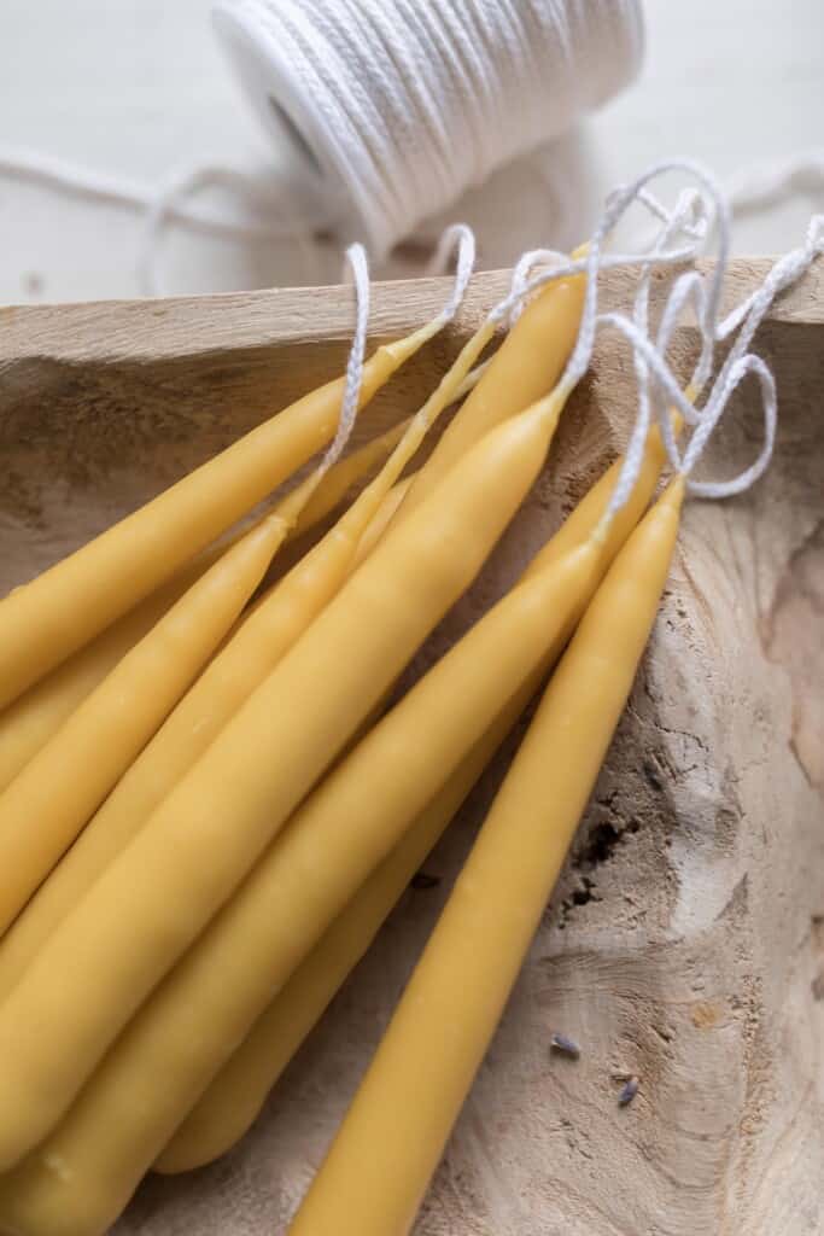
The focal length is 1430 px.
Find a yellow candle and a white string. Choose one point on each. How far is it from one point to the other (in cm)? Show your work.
Yellow candle: at (379, 886), depth ≈ 32.1 cm
White string: at (361, 325), depth ≈ 33.1 cm
Offset across the image ≈ 12.8 cm
Depth offset = 33.1 − 32.1 = 1.0 cm
Total distance = √(offset across the image² + depth offset²) = √(12.8² + 1.0²) = 12.8 cm
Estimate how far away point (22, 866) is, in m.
0.308
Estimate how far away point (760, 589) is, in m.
0.347
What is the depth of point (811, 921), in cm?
34.1
